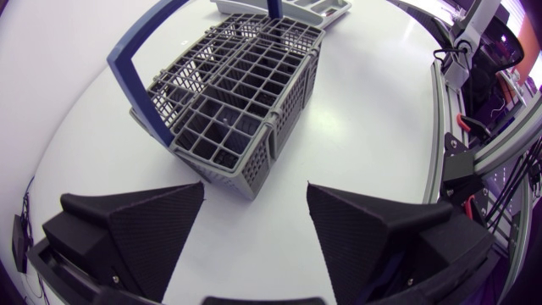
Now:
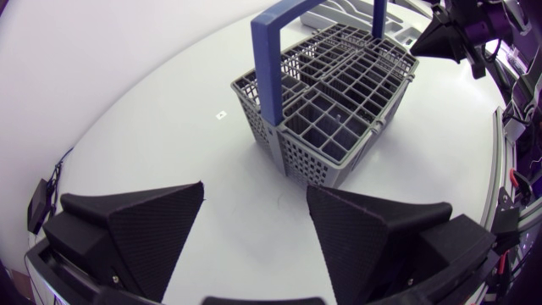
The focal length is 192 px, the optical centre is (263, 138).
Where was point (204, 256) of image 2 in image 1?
hidden
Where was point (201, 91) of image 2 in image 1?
hidden
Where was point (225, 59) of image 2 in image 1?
[148, 61]
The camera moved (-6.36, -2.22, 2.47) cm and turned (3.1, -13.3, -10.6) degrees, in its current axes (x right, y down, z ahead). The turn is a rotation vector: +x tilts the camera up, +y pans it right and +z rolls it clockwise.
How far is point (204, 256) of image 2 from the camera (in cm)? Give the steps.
In image 1: hidden, so can't triangulate
Depth: about 21.5 cm
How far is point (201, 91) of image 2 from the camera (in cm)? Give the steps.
In image 1: hidden, so can't triangulate
Depth: about 40.2 cm
